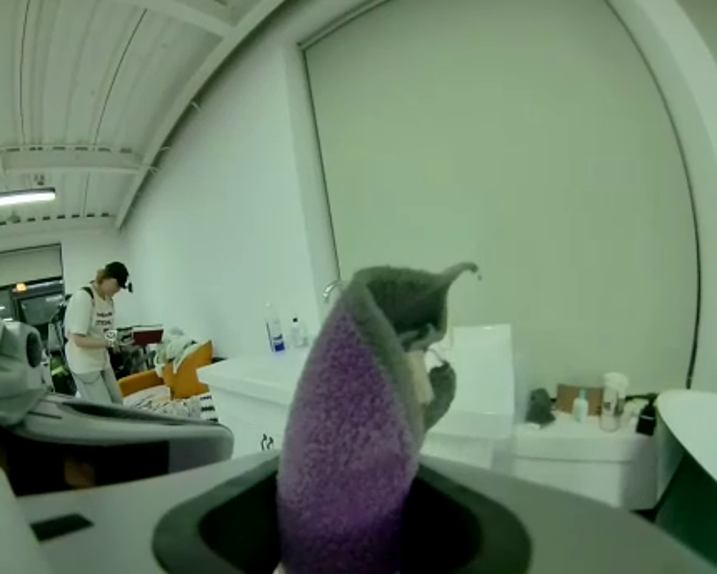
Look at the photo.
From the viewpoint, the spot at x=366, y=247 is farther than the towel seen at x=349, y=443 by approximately 1.119 m.
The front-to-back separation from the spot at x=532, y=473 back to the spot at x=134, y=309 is 2.412 m.
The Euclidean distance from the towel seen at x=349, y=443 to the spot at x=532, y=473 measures 1.072 m.
